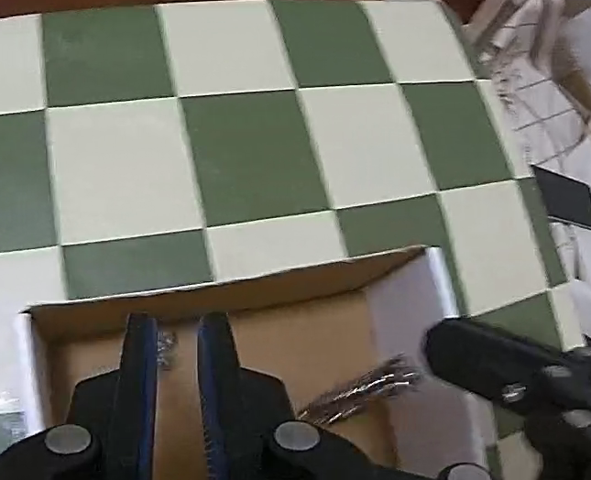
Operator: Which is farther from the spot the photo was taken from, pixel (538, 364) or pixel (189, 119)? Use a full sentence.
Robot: Of the two, pixel (538, 364) and pixel (189, 119), the farther is pixel (189, 119).
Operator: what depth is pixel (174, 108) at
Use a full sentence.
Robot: From the lens, pixel (174, 108) is about 298 millimetres away.
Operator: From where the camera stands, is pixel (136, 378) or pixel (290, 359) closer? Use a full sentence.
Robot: Of pixel (290, 359) and pixel (136, 378), the one nearer the lens is pixel (136, 378).
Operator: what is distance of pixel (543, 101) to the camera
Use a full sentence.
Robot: In camera coordinates, pixel (543, 101) has a depth of 776 millimetres.
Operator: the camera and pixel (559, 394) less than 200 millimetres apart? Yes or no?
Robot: yes
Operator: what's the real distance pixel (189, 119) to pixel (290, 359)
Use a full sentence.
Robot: A straight line from pixel (189, 119) to pixel (290, 359) would be 139 millimetres long.
